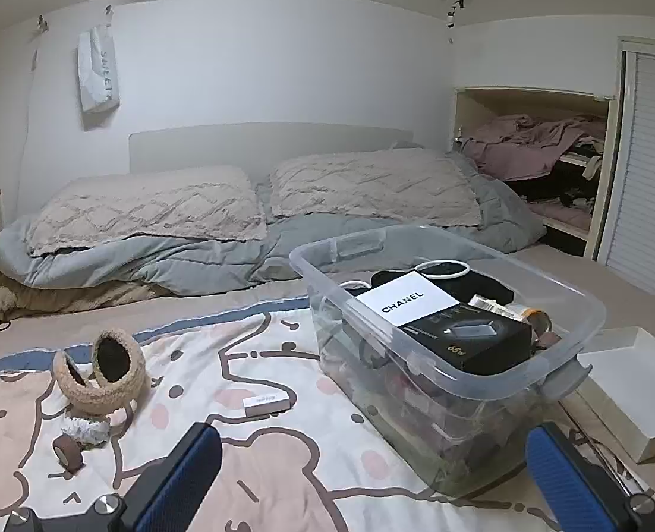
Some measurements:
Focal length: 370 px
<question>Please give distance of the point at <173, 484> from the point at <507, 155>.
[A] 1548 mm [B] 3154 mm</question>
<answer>[A] 1548 mm</answer>
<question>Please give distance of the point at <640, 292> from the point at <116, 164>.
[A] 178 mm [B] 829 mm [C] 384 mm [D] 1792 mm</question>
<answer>[D] 1792 mm</answer>
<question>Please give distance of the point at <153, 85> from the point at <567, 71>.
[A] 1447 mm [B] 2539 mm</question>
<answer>[A] 1447 mm</answer>
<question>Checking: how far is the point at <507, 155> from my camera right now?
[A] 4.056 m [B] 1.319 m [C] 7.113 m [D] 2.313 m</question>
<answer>[B] 1.319 m</answer>
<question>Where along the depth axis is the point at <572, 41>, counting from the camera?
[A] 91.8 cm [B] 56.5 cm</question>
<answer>[A] 91.8 cm</answer>
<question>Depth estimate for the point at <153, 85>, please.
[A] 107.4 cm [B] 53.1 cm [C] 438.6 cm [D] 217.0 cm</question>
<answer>[A] 107.4 cm</answer>
